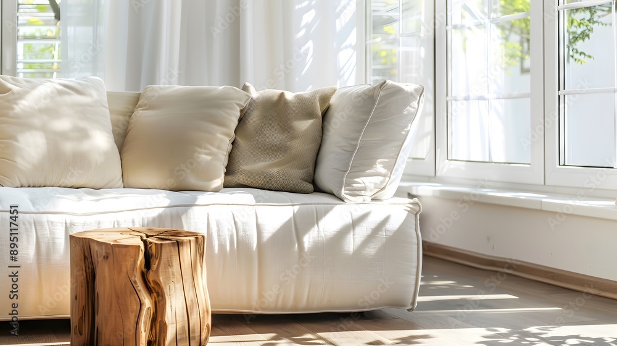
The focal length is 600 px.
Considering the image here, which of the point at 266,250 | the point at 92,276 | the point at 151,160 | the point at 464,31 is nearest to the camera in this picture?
the point at 92,276

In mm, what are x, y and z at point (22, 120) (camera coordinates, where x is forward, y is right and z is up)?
(2314, -1102, 201)

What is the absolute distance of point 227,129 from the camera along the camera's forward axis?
2488 millimetres

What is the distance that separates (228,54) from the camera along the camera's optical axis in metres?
3.73

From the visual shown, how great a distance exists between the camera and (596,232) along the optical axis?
8.01 feet

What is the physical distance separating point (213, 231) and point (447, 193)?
1.55m

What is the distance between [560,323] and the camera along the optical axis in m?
2.07

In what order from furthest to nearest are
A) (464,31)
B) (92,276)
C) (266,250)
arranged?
(464,31) → (266,250) → (92,276)

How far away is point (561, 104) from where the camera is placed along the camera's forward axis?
2746 millimetres

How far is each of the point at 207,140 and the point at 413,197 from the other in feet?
4.80

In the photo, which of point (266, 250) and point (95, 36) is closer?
point (266, 250)

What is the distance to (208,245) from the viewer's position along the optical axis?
2.00 meters

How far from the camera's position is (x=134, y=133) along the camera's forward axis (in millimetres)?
2525

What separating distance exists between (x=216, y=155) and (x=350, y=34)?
1789 mm

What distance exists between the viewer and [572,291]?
8.37ft

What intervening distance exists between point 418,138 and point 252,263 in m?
1.86

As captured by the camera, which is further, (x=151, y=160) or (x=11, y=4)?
(x=11, y=4)

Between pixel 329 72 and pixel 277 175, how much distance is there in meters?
1.58

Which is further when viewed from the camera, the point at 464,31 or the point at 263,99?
the point at 464,31

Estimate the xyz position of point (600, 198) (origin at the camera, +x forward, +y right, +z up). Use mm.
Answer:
(2598, 1260, -108)

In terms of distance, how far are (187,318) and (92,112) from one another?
3.93 ft

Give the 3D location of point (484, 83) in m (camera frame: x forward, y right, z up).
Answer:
(3.19, 0.93, 0.47)

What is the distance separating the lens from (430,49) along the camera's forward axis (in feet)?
11.4
